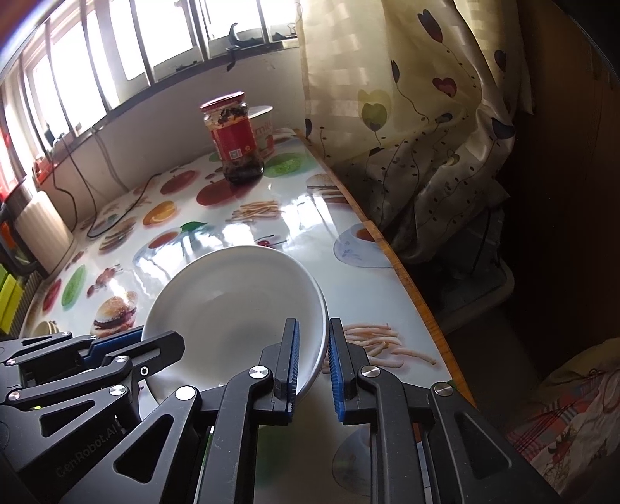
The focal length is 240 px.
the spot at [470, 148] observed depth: 30.0cm
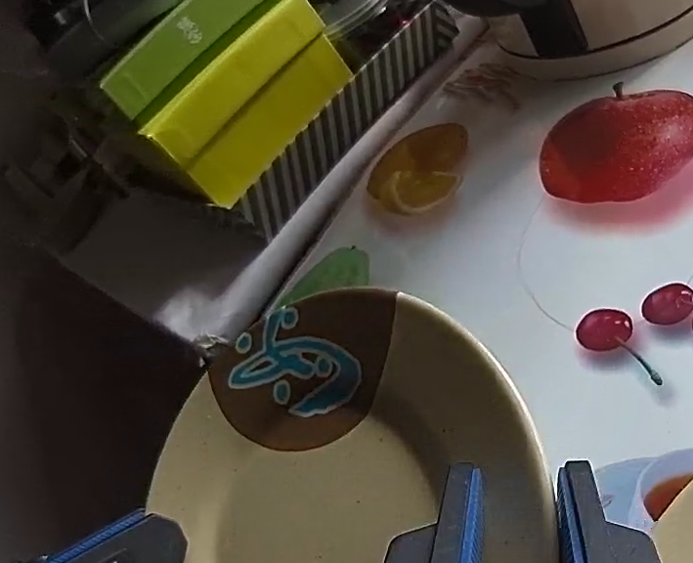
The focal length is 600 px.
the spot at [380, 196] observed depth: 33.8cm
